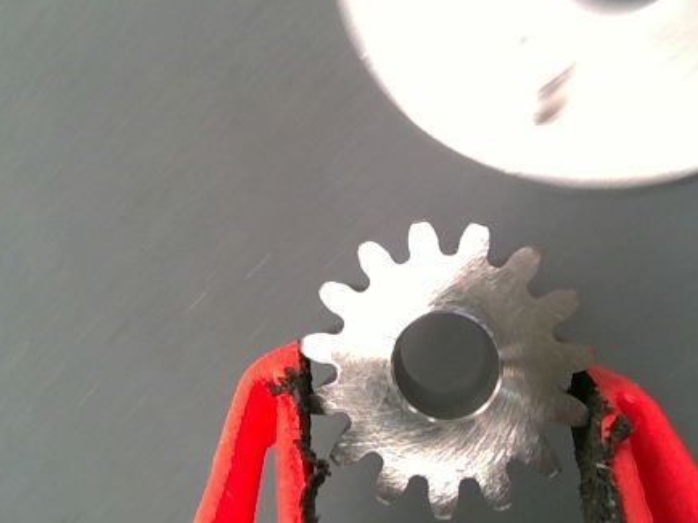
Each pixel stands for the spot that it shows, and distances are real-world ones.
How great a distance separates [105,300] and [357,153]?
0.07 m

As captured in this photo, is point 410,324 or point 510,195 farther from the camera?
point 510,195

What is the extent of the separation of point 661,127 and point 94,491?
0.16 m

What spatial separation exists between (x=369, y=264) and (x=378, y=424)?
2.1 cm

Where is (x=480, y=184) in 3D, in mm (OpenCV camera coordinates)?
(33, -19, 154)

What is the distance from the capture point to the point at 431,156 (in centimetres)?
15.7

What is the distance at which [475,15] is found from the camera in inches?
5.95

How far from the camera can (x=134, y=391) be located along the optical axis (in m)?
0.16

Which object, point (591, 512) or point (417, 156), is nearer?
point (591, 512)

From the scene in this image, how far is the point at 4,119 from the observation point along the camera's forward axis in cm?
17.4

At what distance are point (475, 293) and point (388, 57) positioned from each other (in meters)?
0.09

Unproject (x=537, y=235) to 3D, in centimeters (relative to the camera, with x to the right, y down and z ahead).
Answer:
(4.6, -0.6, 15.2)

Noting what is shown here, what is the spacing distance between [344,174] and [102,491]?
98 millimetres

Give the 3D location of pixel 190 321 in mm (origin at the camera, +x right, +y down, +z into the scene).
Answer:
(-40, 15, 161)

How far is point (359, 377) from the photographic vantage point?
0.09 metres

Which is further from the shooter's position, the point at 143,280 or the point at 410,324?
the point at 143,280

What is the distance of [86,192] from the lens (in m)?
0.17

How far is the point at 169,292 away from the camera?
16.2cm

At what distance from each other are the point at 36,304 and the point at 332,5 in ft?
0.36

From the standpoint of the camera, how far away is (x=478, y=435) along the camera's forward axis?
0.08 m

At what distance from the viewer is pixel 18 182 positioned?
6.74 inches
